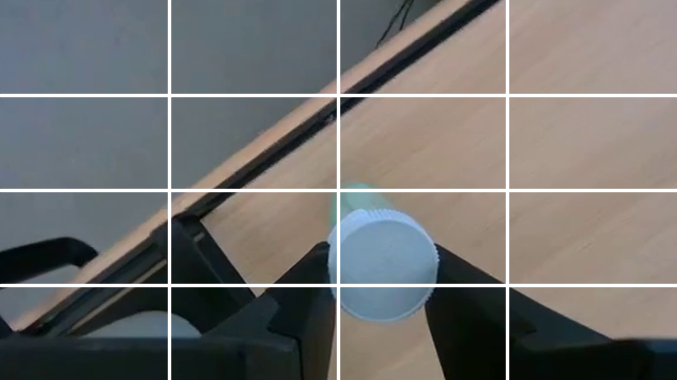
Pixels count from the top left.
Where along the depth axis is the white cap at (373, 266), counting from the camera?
About 8.4 cm.
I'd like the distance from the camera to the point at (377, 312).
About 8.6 cm.
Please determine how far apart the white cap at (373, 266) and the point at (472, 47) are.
About 10.2 cm.
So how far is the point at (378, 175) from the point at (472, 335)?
About 8.4 cm.
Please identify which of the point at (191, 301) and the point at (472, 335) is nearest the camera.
The point at (472, 335).
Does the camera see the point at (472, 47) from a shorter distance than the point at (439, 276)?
No.
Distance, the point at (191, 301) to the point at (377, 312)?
About 10.0 cm.
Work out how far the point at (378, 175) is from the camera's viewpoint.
About 14.8 cm.
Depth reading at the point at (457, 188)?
About 14.7 cm.
